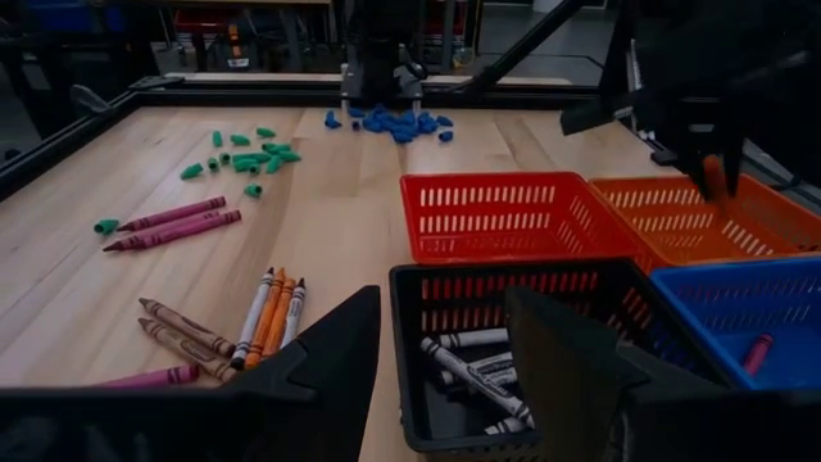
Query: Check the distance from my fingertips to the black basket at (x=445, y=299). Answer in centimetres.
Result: 15.6 centimetres
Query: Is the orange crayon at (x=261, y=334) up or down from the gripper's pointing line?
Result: down
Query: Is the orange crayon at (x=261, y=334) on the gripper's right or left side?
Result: left
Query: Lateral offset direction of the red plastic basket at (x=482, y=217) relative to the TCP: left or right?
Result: right
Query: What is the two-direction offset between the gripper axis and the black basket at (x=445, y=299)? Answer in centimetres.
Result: right by 1.0 centimetres, then down by 7.3 centimetres
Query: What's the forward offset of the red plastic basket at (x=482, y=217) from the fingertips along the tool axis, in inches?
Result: 9.8 inches
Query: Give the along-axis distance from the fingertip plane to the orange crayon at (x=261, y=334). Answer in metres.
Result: 0.131 metres
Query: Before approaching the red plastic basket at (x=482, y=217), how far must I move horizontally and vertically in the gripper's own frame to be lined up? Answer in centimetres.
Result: right by 4.9 centimetres, then down by 5.4 centimetres
